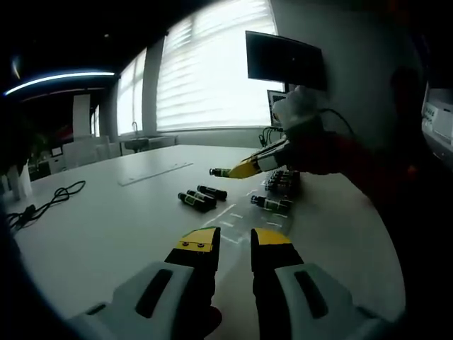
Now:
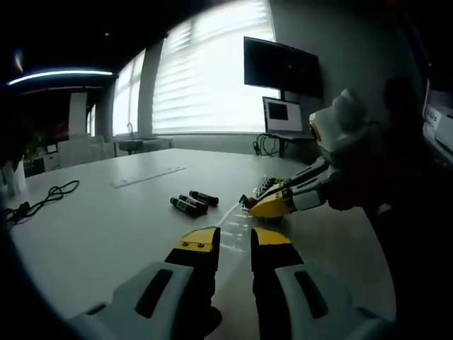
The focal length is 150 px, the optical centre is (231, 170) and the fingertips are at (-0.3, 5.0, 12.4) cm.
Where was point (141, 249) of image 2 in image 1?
[148, 246]
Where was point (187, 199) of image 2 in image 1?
[196, 194]
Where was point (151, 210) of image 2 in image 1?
[157, 206]
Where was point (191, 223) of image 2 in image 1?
[200, 217]
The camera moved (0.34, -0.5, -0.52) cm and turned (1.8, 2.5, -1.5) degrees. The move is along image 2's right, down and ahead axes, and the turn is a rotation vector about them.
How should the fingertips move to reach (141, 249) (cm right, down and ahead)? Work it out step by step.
Same point in image 1: (148, 246)
Lens distortion: too large to triangulate
Estimated depth: about 17.5 cm
Right of the camera: about -13.7 cm
Down from the camera: about 12.1 cm
Offset = (right, down, depth) - fingertips = (-13.7, 12.1, 17.5) - (-0.3, 5.0, 12.4) = (-13.4, 7.1, 5.1) cm
If I closed now, would that point be between the fingertips? no
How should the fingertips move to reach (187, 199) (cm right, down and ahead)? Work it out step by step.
Same point in image 1: (196, 194)
Lens distortion: small
Corrected for the turn = (196, 194) rotated by (-1.8, -2.5, 1.5) degrees = (188, 198)
Parallax in x = 188 - 187 = 1 px, too small to triangulate
Estimated depth: about 29.1 cm
Right of the camera: about -8.7 cm
Down from the camera: about 5.9 cm
Offset = (right, down, depth) - fingertips = (-8.7, 5.9, 29.1) - (-0.3, 5.0, 12.4) = (-8.4, 0.9, 16.7) cm
If I closed now, would that point be between the fingertips? no
